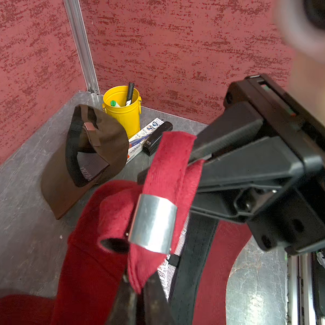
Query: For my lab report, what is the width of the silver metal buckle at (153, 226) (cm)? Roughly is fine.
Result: 2 centimeters, roughly.
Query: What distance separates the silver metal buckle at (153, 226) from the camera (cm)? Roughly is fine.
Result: Depth: 8 centimeters.
